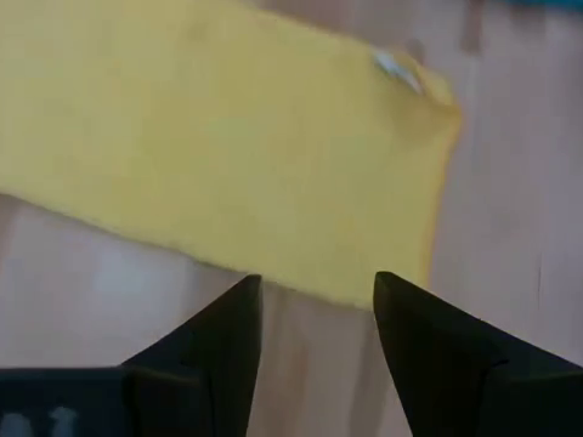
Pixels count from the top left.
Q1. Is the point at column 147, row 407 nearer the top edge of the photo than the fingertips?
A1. No.

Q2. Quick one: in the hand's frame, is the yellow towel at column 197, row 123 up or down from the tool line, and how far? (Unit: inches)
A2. In the gripper's own frame, the vertical correction needed to align with the yellow towel at column 197, row 123 is 1.3 in up.

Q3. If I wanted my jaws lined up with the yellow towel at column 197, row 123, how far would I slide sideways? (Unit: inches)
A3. With respect to the gripper tips, the lateral displacement of the yellow towel at column 197, row 123 is 2.1 in to the left.

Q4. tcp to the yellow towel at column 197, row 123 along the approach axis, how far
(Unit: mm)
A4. Moving straight along its axis, the tool tip reaches the level of the yellow towel at column 197, row 123 after 115 mm.

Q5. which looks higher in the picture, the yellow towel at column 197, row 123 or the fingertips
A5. In the picture, the yellow towel at column 197, row 123 appears higher than the fingertips.

